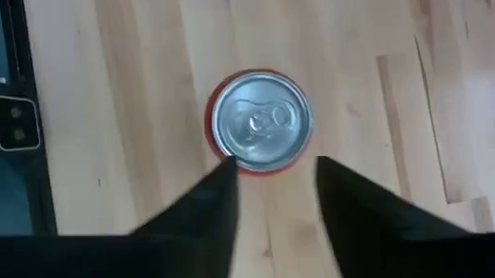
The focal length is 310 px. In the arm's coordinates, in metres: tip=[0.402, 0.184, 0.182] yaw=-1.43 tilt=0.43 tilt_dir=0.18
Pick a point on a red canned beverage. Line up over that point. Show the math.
Red canned beverage: at (259, 122)
Where the gripper would land: (277, 159)
Offset right in the picture ~ -0.009 m
Offset up in the picture ~ 0.020 m
Picture right, in the arm's axes = (cos(yaw), sin(yaw)) = (cos(-1.43), sin(-1.43)) = (0.140, -0.990)
Picture up, in the arm's axes = (-sin(yaw), cos(yaw)) = (0.990, 0.140)
Move = offset right * picture right + offset up * picture up = -0.009 * (0.140, -0.990) + 0.020 * (0.990, 0.140) = (0.019, 0.012) m
New position = tip + move = (0.402, 0.184) + (0.019, 0.012) = (0.421, 0.196) m
Length of the move = sqrt(0.019**2 + 0.012**2) = 0.022 m
Lined up already (within 0.02 m)? 0.022 >= 0.02, so no
